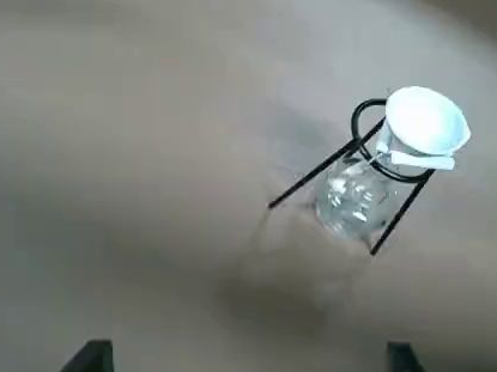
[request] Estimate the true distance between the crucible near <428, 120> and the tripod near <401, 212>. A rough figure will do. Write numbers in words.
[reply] four inches
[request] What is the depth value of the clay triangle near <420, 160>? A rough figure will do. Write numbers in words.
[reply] fourteen inches
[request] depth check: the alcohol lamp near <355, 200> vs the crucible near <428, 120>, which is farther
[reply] the alcohol lamp
